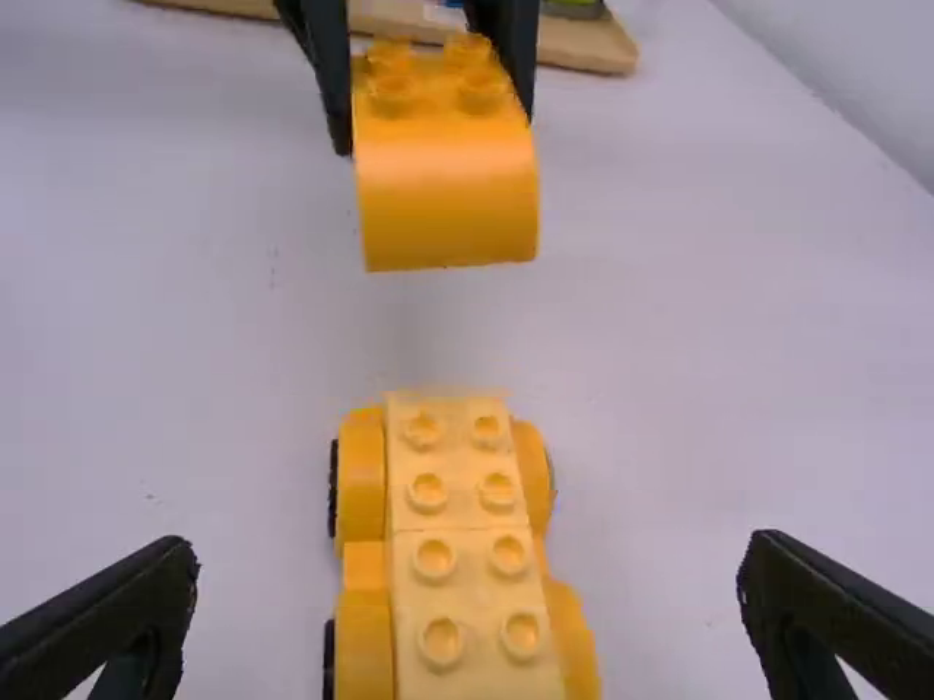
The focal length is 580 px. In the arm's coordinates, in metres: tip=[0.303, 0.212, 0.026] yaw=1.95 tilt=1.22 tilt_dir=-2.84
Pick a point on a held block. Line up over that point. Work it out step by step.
Held block: pixel (448, 181)
Going straight down, the gripper lands at: (448, 614)
Error right in the picture ~ -0.013 m
Error up in the picture ~ 0.046 m
Picture right, in the arm's axes = (cos(yaw), sin(yaw)) = (cos(1.95), sin(1.95)) = (-0.370, 0.929)
Picture up, in the arm's axes = (-sin(yaw), cos(yaw)) = (-0.929, -0.370)
Move = error right * picture right + error up * picture up = -0.013 * (-0.370, 0.929) + 0.046 * (-0.929, -0.370) = (-0.038, -0.029) m
Target = tip + move = (0.303, 0.212) + (-0.038, -0.029) = (0.265, 0.183) m
Distance to move = sqrt((-0.038)**2 + (-0.029)**2) = 0.048 m
Already lined up (within 0.02 m)? 0.048 >= 0.02, so no
